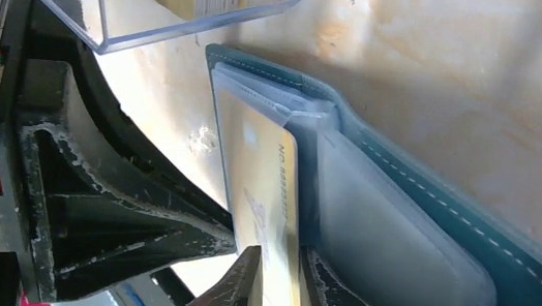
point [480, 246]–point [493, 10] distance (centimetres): 6
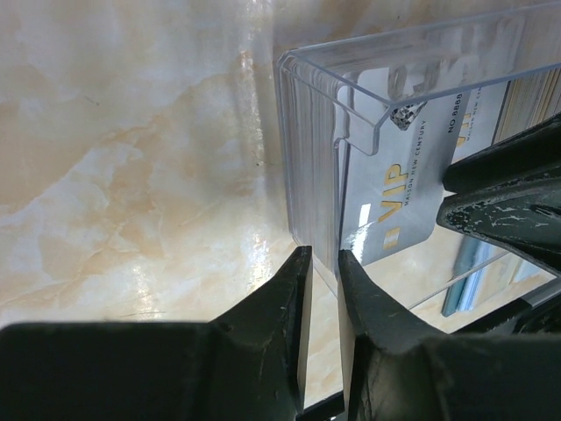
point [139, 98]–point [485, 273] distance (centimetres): 28
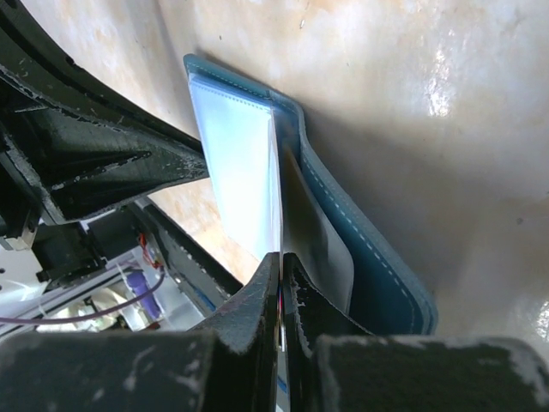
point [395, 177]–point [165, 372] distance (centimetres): 9
